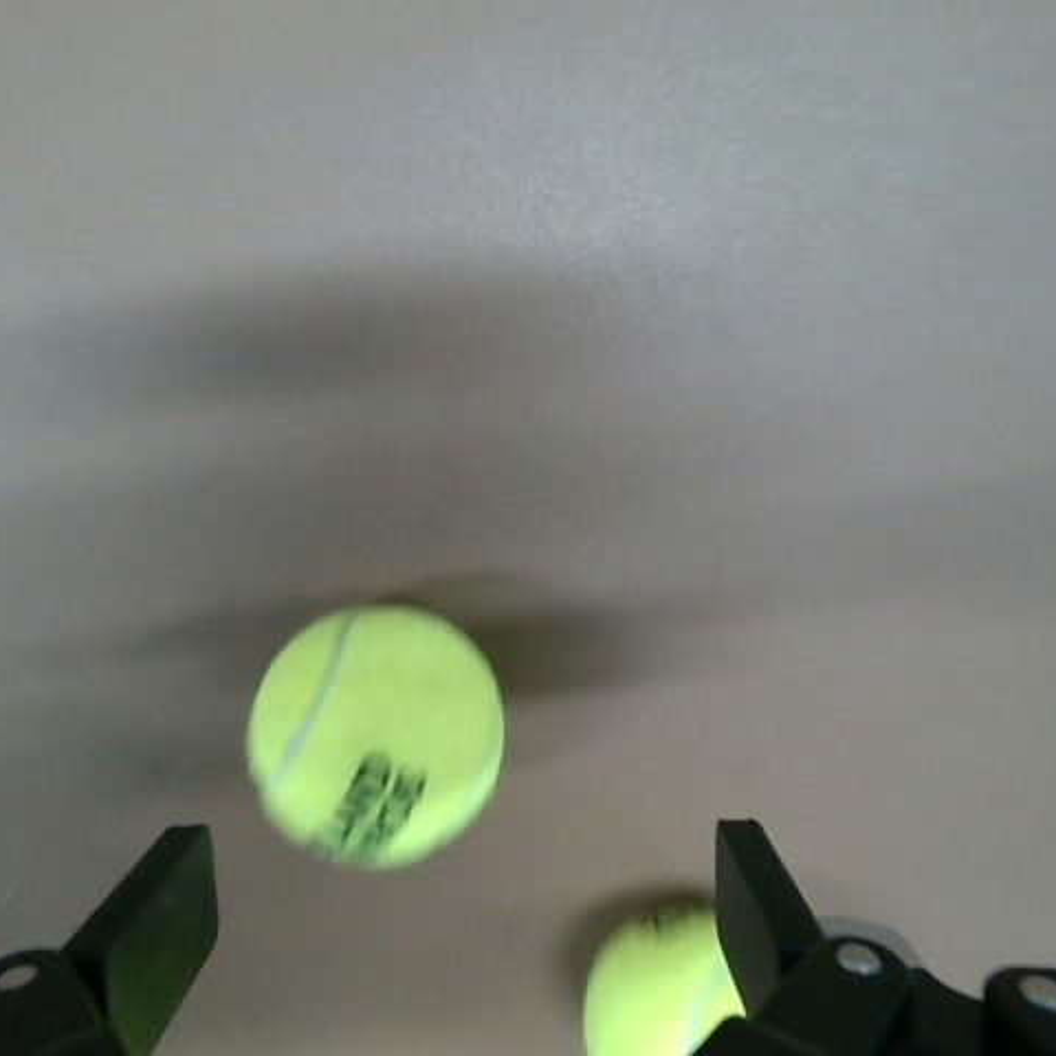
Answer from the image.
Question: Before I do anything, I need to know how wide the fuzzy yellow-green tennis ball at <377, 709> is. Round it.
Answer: The fuzzy yellow-green tennis ball at <377, 709>: about 0.07 m.

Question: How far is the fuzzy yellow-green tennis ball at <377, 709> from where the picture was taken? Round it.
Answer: Depth: 0.21 m.

